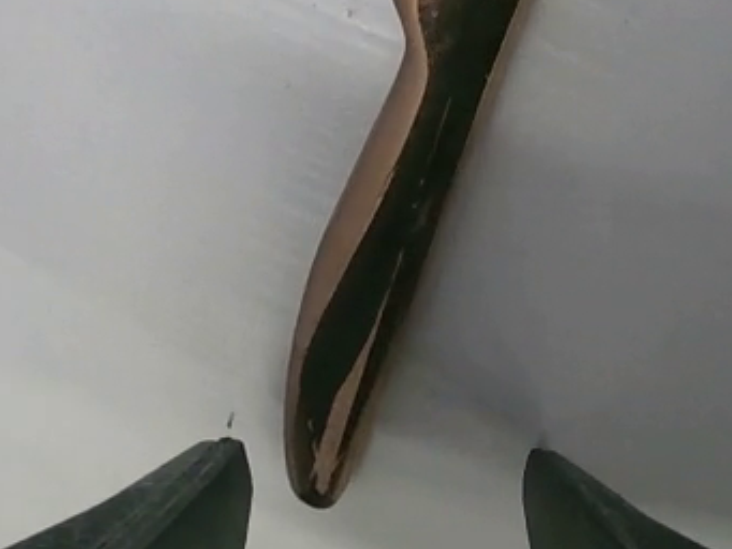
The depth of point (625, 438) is 122 mm.
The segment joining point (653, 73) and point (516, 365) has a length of 47 mm.
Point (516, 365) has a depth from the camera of 123 mm.
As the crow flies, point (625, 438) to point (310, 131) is 64 mm.
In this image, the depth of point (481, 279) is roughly 117 mm.
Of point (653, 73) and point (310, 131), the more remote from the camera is point (310, 131).
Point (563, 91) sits 99 mm from the camera.
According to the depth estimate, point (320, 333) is 132 mm from the camera.
